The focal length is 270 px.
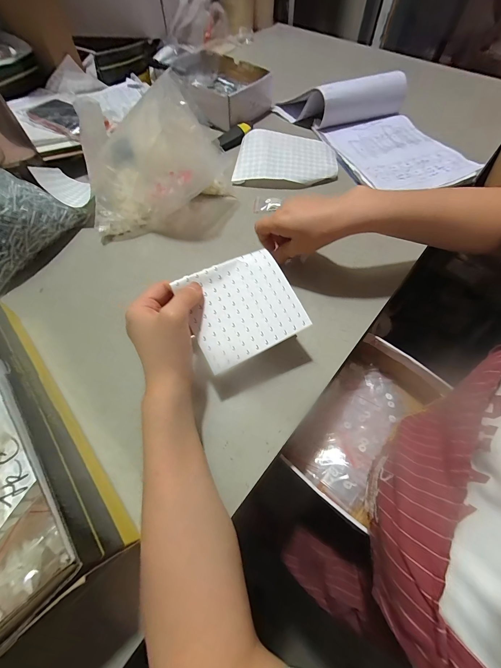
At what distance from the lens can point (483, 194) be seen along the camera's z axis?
323 millimetres

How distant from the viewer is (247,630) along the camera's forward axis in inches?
7.64

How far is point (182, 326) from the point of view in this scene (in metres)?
0.253

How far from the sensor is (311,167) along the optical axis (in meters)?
0.511

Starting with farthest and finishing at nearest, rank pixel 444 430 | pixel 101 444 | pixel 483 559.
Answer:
pixel 101 444 → pixel 444 430 → pixel 483 559

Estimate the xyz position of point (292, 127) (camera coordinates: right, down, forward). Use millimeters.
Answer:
(98, -480, 623)

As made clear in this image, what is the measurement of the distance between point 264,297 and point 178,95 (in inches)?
14.60

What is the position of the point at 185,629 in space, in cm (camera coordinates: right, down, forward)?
(-4.4, 20.1, 18.3)

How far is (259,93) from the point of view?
0.647 m

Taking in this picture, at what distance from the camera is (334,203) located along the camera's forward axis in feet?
1.081

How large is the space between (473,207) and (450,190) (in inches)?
1.31

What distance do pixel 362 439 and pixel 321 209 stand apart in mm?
323

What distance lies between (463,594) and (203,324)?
276 millimetres

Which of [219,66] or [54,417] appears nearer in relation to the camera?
[54,417]

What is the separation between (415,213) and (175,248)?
0.344 meters

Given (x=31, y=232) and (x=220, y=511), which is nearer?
(x=220, y=511)

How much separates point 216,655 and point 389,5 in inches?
112.38

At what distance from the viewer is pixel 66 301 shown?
15.43 inches

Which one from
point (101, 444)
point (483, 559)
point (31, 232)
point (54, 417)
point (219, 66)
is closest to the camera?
point (483, 559)

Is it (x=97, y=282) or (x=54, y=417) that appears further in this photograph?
(x=97, y=282)

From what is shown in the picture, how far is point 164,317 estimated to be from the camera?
247 millimetres

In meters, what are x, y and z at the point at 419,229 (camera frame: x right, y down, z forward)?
(0.210, -0.129, 0.332)

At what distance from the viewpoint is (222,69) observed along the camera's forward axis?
65.0 centimetres
